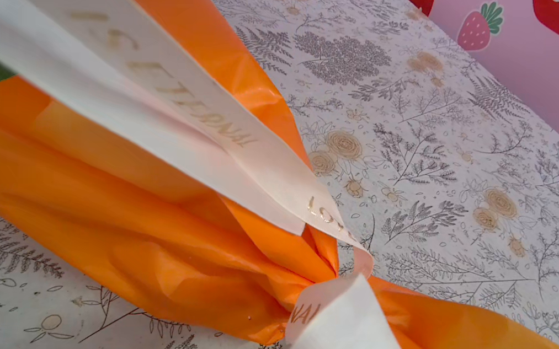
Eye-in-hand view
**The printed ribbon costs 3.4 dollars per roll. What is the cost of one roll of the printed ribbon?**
One roll of the printed ribbon costs 3.4 dollars.

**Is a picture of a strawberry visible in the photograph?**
Yes, it is.

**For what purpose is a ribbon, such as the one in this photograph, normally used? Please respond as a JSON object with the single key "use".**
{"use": "tying and decorating gifts or bouquets"}

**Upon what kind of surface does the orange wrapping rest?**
On a surface with a botanical print.

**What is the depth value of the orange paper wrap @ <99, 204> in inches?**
approx. 7.1 inches

